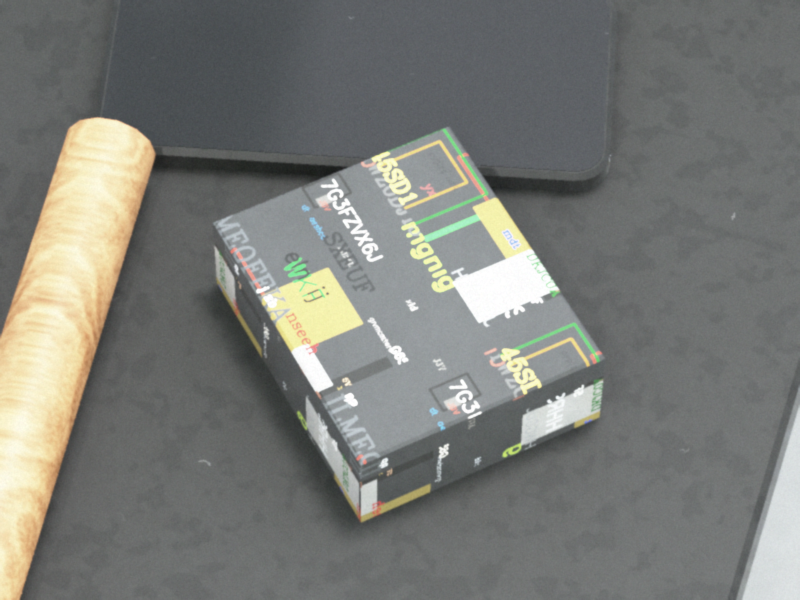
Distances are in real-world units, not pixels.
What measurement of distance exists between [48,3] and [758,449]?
0.245m

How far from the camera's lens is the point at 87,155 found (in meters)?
0.893

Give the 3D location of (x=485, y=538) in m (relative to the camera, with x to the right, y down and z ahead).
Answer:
(0.022, 0.061, 0.855)

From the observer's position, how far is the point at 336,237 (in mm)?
874

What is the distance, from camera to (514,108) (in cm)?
92.5

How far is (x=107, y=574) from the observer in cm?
84.8

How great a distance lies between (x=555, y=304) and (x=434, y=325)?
3.2 centimetres

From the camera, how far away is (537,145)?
918 mm

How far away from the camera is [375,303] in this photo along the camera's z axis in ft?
2.828

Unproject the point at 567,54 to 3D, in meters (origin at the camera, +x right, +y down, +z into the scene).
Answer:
(0.047, -0.069, 0.937)

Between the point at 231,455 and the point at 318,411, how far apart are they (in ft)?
0.101

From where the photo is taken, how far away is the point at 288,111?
924 millimetres

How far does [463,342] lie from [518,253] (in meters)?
0.032

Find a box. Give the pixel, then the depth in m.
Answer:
(407,322), 0.859 m

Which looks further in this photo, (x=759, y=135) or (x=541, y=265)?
(x=759, y=135)

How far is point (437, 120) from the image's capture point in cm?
92.3

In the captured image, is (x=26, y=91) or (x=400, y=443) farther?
(x=26, y=91)
